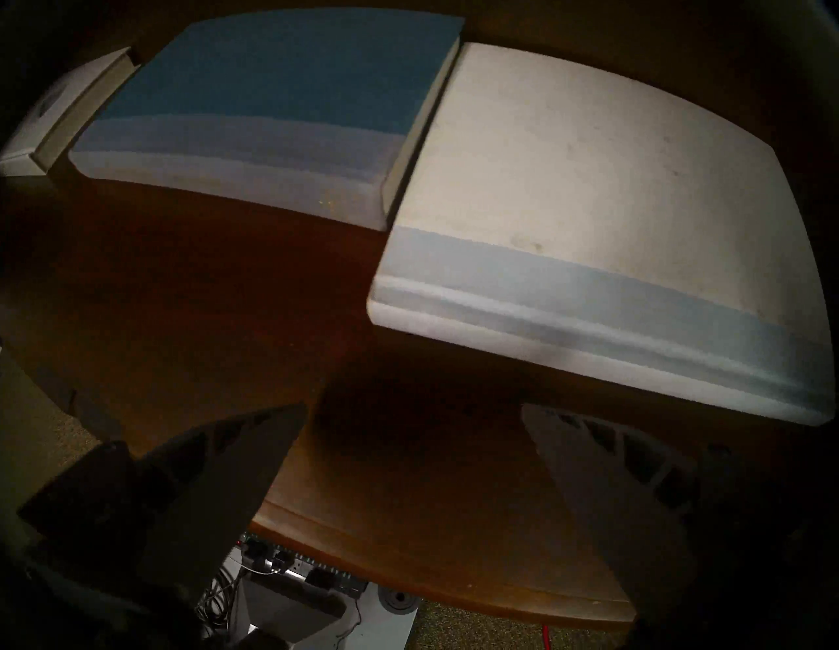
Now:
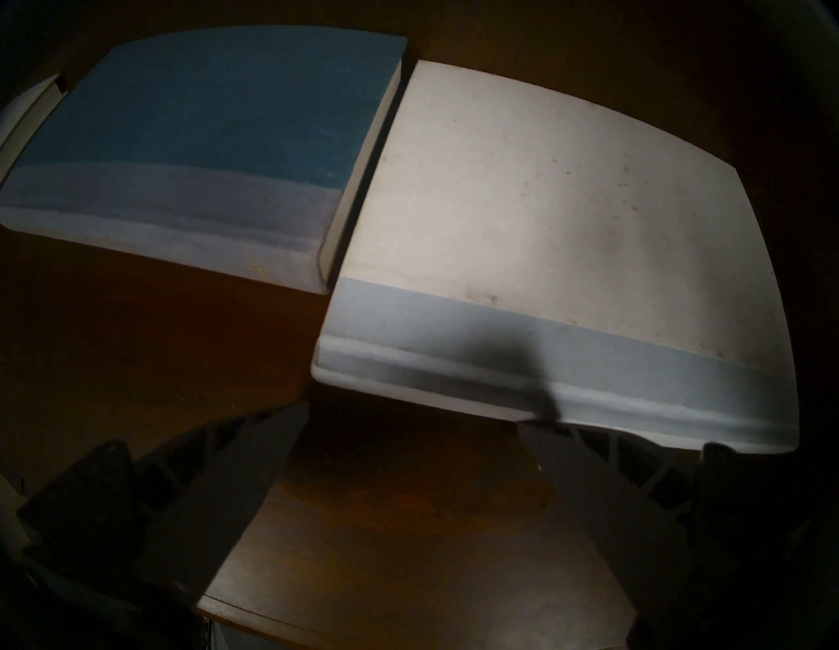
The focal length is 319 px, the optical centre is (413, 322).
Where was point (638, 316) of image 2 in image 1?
[680, 270]
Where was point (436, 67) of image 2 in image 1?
[487, 47]
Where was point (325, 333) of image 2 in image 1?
[381, 272]
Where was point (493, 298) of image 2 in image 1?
[538, 246]
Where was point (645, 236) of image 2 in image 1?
[687, 199]
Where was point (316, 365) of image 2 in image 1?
[372, 299]
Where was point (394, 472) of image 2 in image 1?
[440, 405]
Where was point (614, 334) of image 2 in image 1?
[656, 284]
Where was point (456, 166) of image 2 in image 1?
[504, 131]
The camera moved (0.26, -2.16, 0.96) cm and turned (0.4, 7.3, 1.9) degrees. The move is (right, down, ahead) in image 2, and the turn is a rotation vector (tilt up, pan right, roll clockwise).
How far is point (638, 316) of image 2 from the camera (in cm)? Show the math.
In image 1: (680, 270)
Lens distortion: too large to triangulate
Estimated depth ≈ 12.2 cm
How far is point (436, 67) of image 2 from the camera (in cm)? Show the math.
In image 1: (487, 47)
Lens distortion: too large to triangulate
Estimated depth ≈ 17.5 cm
